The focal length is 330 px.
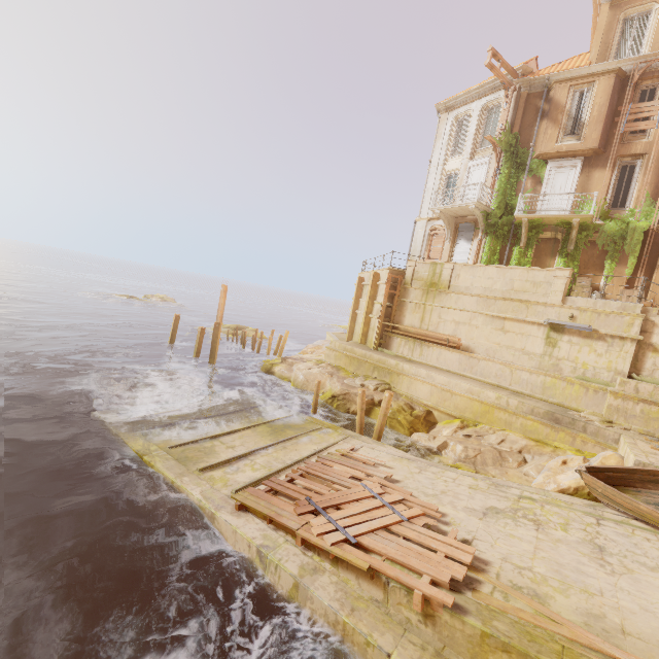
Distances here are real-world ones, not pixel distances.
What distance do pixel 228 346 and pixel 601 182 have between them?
28.0 metres

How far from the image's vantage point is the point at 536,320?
1453 centimetres

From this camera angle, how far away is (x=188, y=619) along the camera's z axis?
609 cm

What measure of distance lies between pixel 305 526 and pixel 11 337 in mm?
26076

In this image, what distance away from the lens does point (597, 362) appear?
514 inches

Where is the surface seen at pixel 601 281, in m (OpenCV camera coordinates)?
(14.59, -2.57, 17.66)

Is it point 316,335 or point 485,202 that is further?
point 316,335

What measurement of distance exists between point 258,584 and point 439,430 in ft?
33.2

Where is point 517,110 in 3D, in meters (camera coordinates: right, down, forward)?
(11.42, -13.30, 20.03)

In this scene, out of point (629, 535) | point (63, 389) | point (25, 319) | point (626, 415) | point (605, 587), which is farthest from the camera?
point (25, 319)

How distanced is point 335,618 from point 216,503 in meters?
3.87

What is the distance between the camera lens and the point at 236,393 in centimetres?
1686

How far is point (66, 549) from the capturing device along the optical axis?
23.6 ft

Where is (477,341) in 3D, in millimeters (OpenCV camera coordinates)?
(7378, 591, 16453)

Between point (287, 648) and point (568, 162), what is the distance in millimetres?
24244

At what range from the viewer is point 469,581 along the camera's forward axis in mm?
5906

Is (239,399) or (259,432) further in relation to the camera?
(239,399)

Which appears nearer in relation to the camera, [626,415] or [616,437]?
[616,437]

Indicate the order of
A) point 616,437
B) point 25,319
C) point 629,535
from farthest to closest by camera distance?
point 25,319 > point 616,437 > point 629,535

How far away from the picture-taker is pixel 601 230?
17391 millimetres

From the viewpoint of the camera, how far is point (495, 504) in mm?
8633

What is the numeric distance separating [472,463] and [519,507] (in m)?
3.72

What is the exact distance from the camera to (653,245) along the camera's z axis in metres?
16.5
